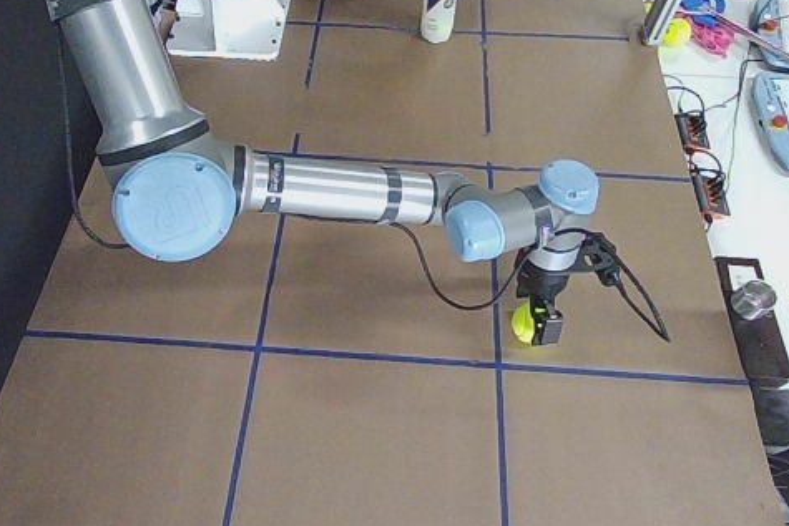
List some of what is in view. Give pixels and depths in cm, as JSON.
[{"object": "spare tennis ball on desk", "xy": [676, 32], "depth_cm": 154.4}, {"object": "small metal cup", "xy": [754, 299], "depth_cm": 108.4}, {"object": "orange black circuit board", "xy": [691, 125], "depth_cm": 138.0}]
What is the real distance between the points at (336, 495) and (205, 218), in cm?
51.8
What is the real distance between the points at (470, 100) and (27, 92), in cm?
87.9
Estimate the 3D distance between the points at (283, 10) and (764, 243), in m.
1.167
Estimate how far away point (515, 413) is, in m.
0.963
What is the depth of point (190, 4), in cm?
145.2
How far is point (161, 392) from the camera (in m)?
0.983
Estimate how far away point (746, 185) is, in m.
1.339
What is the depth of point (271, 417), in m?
0.960
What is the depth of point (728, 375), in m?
0.996
